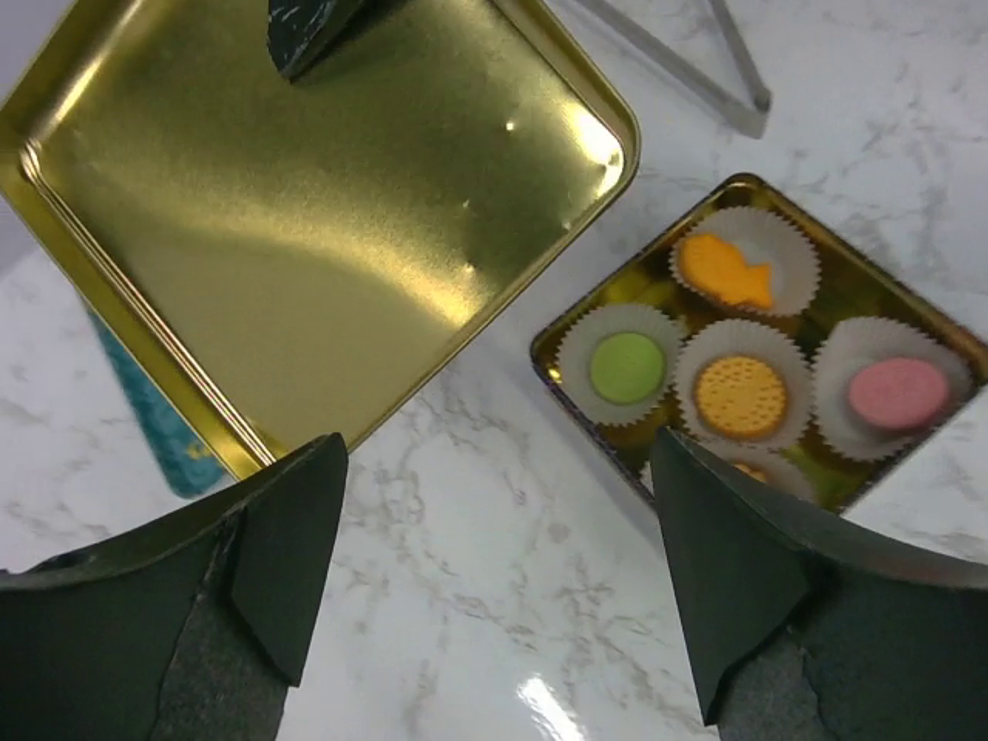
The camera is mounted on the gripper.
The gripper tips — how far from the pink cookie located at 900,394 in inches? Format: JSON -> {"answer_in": 10.2}
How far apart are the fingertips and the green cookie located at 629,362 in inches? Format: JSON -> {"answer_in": 9.1}
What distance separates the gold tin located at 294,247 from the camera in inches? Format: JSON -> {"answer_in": 8.3}
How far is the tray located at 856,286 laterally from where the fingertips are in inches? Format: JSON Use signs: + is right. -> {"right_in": 7.7}
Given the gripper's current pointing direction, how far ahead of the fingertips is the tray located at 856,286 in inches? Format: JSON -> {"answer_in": 6.5}
